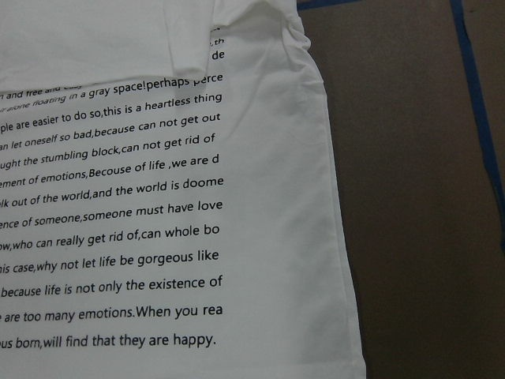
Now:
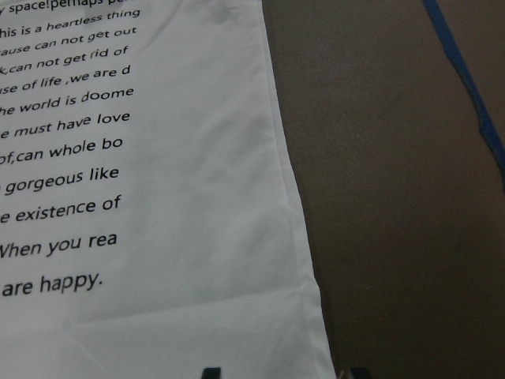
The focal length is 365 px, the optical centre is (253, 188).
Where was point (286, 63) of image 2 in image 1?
[347, 163]
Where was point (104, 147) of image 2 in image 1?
[206, 232]
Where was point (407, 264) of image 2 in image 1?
[429, 352]
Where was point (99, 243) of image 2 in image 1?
[210, 312]
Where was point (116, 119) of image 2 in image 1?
[212, 207]
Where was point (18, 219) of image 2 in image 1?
[151, 287]
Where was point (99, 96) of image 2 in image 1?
[197, 184]
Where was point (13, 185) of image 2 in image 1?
[142, 258]
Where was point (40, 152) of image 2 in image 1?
[158, 232]
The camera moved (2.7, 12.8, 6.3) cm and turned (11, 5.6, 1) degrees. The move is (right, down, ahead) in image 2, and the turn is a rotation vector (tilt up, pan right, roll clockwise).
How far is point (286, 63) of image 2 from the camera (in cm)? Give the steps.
Match in image 1: (347, 163)
Lens distortion: small
With the camera's turn undone = (347, 163) rotated by (-11, -5.6, -1) degrees = (310, 232)
Disparity in y = 232 - 63 = 169 px
Pixels from centre = 232 - 188 = 44 px
Depth = (focal length · move down - pixels from centre · move ahead) / disparity = (365 · 12.8 - 44 · 6.3) / 169 = (4672 - 277.2) / 169 = 4394.8 / 169 = 26.0 cm
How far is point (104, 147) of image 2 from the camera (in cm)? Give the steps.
Match in image 1: (206, 232)
Lens distortion: small
With the camera's turn undone = (206, 232) rotated by (-11, -5.6, -1) degrees = (168, 308)
Disparity in y = 308 - 147 = 161 px
Pixels from centre = 308 - 188 = 120 px
Depth = (focal length · move down - pixels from centre · move ahead) / disparity = (365 · 12.8 - 120 · 6.3) / 161 = (4672 - 756) / 161 = 3916 / 161 = 24.3 cm
